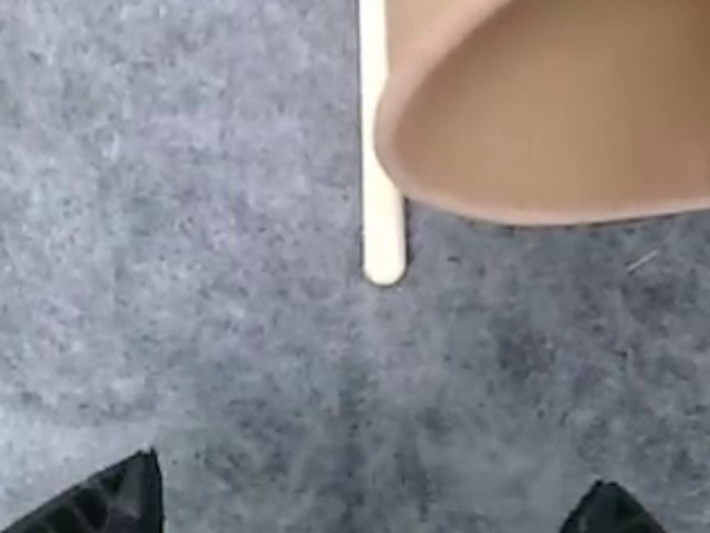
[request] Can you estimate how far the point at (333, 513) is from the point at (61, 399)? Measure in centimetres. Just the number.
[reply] 4.0
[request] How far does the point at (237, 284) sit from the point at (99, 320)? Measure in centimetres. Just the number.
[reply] 2.0
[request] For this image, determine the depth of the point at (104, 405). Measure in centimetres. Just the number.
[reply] 13.5
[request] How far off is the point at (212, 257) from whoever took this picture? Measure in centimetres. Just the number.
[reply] 14.0
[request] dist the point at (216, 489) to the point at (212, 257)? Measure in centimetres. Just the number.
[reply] 3.2
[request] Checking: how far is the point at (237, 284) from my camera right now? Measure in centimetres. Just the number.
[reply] 13.9
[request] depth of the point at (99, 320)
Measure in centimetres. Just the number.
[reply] 13.7
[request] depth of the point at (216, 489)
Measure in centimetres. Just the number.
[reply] 13.5
